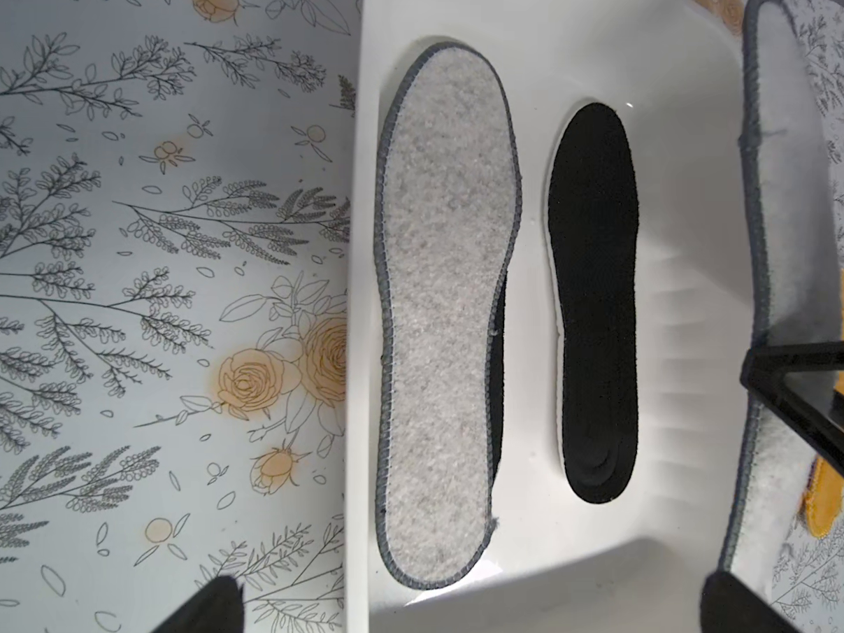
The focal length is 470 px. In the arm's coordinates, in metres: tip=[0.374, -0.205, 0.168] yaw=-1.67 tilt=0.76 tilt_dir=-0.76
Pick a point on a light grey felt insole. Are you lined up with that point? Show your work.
Light grey felt insole: at (447, 180)
Going straight down, the gripper lands at: (355, 509)
Error right in the picture ≈ 0.059 m
Error up in the picture ≈ 0.136 m
Picture right, in the arm's axes = (cos(yaw), sin(yaw)) = (cos(-1.67), sin(-1.67)) = (-0.099, -0.995)
Picture up, in the arm's axes = (-sin(yaw), cos(yaw)) = (0.995, -0.099)
Move = error right · picture right + error up · picture up = 0.059 · (-0.099, -0.995) + 0.136 · (0.995, -0.099) = (0.129, -0.072) m
Goal = tip + move = (0.374, -0.205) + (0.129, -0.072) = (0.503, -0.277) m
Length of the move = √(0.129² + (-0.072)²) = 0.148 m
Lined up (within 0.02 m)? 0.148 ≥ 0.02, so no
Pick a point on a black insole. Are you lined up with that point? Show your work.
Black insole: at (591, 194)
Going straight down, the gripper lands at: (355, 509)
Error right in the picture ≈ 0.163 m
Error up in the picture ≈ 0.150 m
Picture right, in the arm's axes = (cos(yaw), sin(yaw)) = (cos(-1.67), sin(-1.67)) = (-0.099, -0.995)
Picture up, in the arm's axes = (-sin(yaw), cos(yaw)) = (0.995, -0.099)
Move = error right · picture right + error up · picture up = 0.163 · (-0.099, -0.995) + 0.150 · (0.995, -0.099) = (0.133, -0.177) m
Goal = tip + move = (0.374, -0.205) + (0.133, -0.177) = (0.507, -0.382) m
Length of the move = √(0.133² + (-0.177)²) = 0.221 m
Lined up (within 0.02 m)? 0.221 ≥ 0.02, so no
